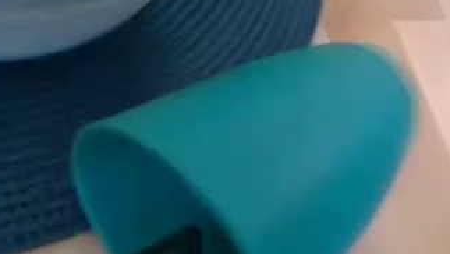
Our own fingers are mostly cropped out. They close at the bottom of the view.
[INFO] Camera frame vertical offset sign from the tool axis for the teal cup located at (255,187): up
[INFO] the teal cup located at (255,187) lateral displacement from the fingertips (centimetres; positive means right): -2.0
